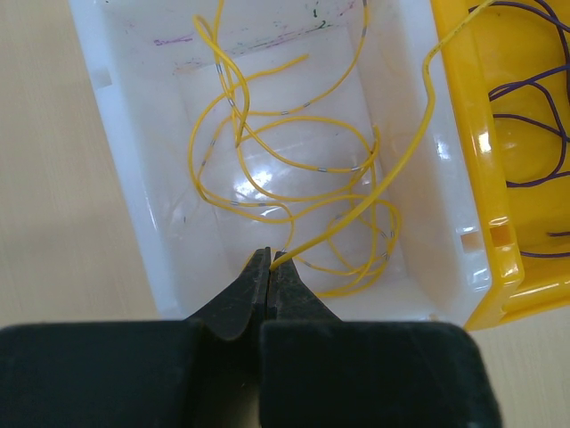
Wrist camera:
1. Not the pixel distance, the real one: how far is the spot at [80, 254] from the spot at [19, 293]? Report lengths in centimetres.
~4.7 cm
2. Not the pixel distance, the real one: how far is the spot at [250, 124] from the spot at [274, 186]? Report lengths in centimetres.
~3.6 cm
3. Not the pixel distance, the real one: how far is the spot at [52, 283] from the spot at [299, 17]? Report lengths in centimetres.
~20.4 cm
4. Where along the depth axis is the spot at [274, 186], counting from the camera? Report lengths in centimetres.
~19.2 cm
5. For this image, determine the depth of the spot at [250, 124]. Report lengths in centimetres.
~19.0 cm
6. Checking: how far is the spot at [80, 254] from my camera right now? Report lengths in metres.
~0.204 m
